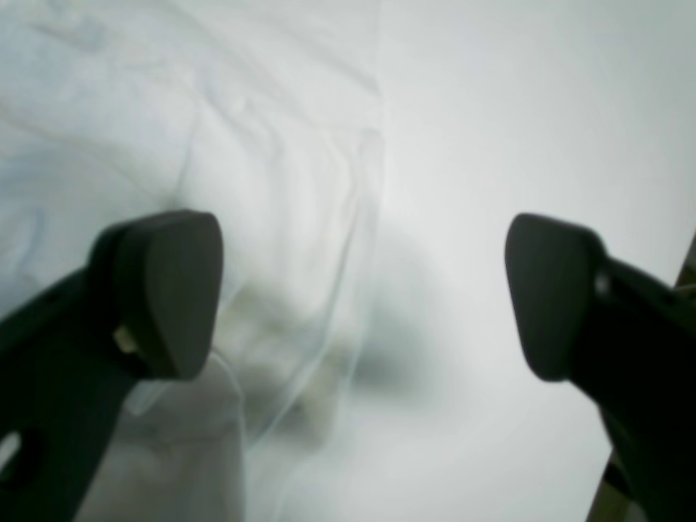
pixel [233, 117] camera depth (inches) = 8
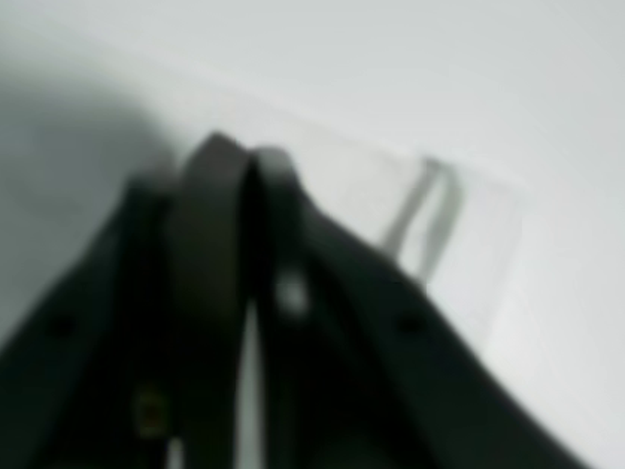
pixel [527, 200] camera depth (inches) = 7
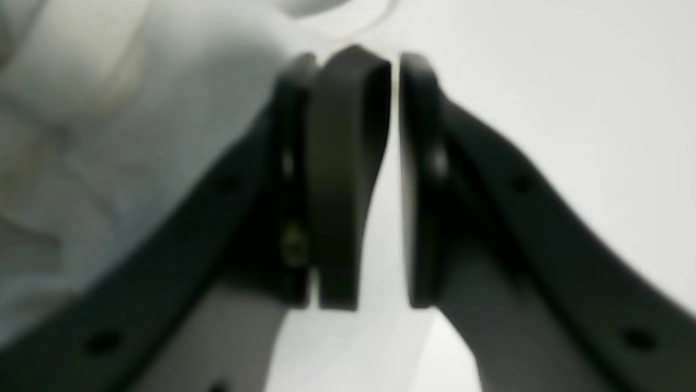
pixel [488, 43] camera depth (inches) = 10
